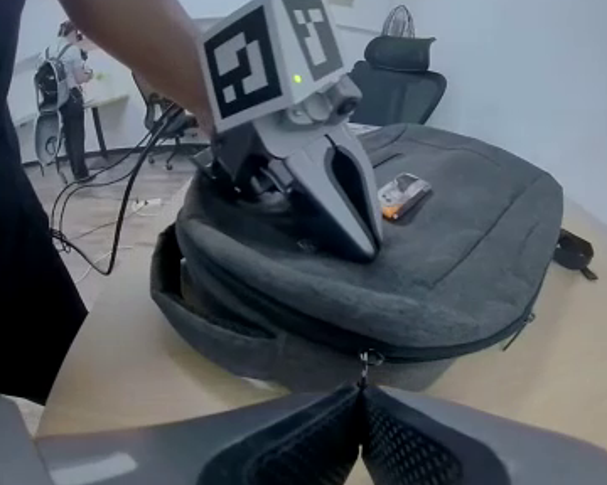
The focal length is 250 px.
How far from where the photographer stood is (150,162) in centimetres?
261.0

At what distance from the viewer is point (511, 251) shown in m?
0.177

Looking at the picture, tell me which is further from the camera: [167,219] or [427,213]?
[167,219]

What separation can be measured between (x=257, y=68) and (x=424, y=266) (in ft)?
0.572

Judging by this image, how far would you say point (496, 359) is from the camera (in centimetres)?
14.7

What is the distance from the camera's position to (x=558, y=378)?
0.119 metres

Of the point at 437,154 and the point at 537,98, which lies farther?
the point at 537,98

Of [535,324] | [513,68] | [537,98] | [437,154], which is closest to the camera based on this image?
[535,324]

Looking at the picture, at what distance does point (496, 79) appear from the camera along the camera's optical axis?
838 millimetres

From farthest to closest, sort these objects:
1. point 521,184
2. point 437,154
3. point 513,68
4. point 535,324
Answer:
1. point 513,68
2. point 437,154
3. point 521,184
4. point 535,324

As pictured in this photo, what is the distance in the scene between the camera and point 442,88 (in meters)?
0.777

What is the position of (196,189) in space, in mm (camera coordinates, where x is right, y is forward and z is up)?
(-99, 235, 49)

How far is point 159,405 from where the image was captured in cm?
16.3

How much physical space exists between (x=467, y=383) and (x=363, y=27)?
2.935 metres

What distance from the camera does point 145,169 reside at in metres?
2.462

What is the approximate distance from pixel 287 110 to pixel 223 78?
0.147 feet

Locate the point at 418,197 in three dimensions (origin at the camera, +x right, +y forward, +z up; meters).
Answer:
(0.124, 0.259, 0.051)

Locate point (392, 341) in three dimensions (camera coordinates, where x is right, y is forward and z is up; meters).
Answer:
(0.045, 0.123, -0.052)

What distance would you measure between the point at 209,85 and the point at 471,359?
0.268m

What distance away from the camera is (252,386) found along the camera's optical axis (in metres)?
0.173

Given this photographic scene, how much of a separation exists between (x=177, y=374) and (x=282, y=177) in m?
0.167

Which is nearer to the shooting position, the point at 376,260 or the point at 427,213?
the point at 376,260

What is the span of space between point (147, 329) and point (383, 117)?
111.3 centimetres
